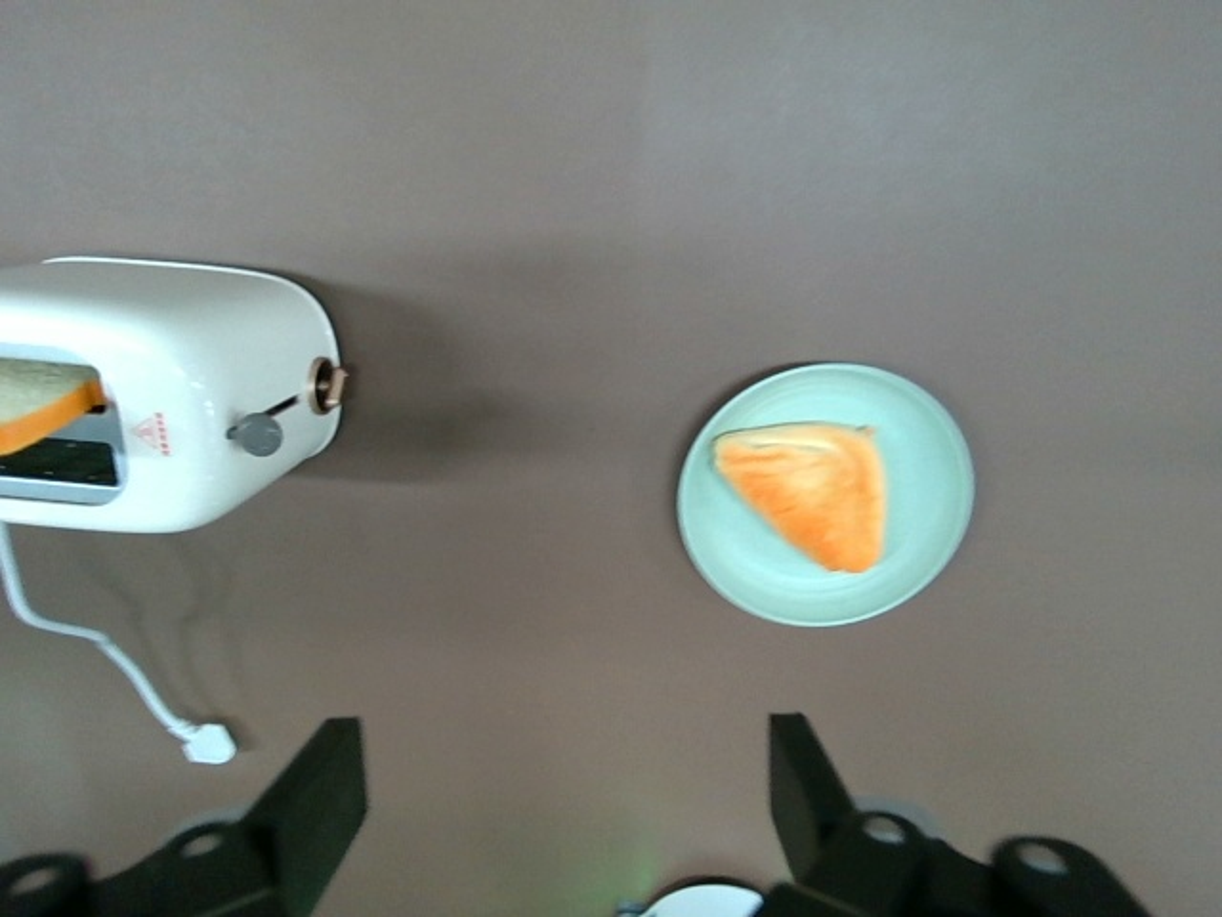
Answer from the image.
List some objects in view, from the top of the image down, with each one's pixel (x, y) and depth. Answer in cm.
- white toaster: [216, 383]; 38.7 cm
- toasted bread slice: [37, 400]; 36.5 cm
- light green plate: [928, 463]; 51.1 cm
- toasted bread slice: [821, 488]; 48.6 cm

